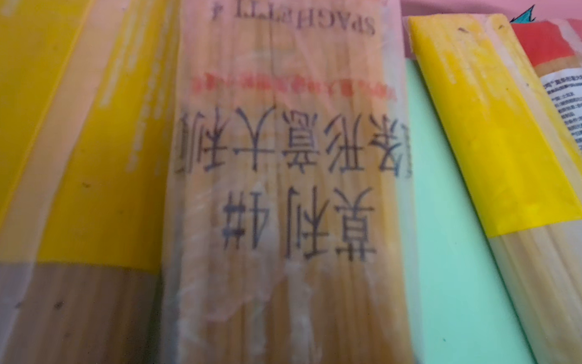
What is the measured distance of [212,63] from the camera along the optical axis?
6.5 cm

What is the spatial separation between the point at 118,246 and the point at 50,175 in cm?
2.5

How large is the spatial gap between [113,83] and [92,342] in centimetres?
7.1

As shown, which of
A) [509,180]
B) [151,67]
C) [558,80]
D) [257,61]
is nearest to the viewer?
[257,61]

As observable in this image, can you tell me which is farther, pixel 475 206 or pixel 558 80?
pixel 558 80

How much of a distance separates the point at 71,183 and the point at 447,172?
174 mm

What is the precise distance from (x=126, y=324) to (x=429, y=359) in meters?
0.118

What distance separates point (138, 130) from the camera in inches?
3.58

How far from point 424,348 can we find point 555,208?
0.298ft

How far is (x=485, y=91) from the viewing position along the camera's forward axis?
160 mm

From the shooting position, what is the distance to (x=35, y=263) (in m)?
0.069

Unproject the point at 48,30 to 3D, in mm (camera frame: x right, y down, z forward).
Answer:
(-81, -47, 91)

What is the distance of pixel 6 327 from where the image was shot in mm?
64

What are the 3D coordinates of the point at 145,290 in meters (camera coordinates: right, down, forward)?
(-0.041, 0.029, 0.083)

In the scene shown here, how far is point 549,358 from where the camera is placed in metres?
0.128

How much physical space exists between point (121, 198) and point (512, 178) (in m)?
0.173

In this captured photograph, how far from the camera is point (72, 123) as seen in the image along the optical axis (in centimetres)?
8.3

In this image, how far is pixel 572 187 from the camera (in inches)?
5.61

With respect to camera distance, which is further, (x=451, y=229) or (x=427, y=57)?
(x=427, y=57)

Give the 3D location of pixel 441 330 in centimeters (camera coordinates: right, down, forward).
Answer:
(6.7, 6.2, 12.9)

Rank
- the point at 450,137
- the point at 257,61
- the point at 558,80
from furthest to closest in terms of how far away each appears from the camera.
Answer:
1. the point at 558,80
2. the point at 450,137
3. the point at 257,61

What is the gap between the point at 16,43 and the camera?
0.282 feet

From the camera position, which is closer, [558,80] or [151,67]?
[151,67]
